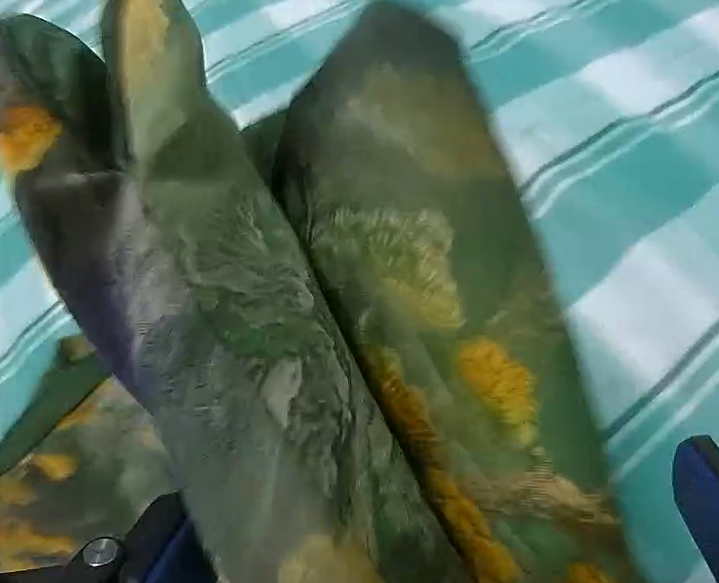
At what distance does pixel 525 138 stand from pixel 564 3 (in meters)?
0.206

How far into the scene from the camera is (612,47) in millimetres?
406

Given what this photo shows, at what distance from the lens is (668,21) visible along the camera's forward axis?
41.2 centimetres

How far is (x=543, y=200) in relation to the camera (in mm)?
346

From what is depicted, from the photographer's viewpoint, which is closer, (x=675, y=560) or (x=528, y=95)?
(x=675, y=560)

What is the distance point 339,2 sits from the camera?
20.50 inches

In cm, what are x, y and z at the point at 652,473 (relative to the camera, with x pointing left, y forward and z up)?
(-15.8, 24.7, -10.3)

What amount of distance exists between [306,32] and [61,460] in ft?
1.467

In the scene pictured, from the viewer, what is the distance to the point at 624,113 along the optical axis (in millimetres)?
366

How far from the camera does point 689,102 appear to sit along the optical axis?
0.357 meters

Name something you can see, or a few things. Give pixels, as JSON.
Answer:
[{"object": "green printed garment", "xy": [333, 325]}]

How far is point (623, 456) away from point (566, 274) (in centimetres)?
12.0

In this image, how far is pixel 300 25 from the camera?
511 millimetres

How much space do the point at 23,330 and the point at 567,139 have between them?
1.571ft

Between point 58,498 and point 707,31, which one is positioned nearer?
point 58,498

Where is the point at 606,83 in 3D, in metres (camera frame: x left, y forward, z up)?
(-0.201, 0.385, 0.178)

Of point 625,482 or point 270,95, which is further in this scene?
point 270,95

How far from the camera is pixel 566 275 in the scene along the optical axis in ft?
1.035
